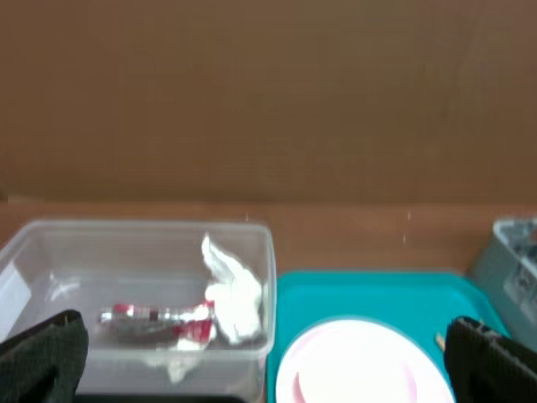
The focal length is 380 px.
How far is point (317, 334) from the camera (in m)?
0.445
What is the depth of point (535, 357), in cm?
7.1
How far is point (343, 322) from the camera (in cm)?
46.2
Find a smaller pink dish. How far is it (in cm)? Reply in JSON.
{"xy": [352, 363], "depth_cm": 40.6}
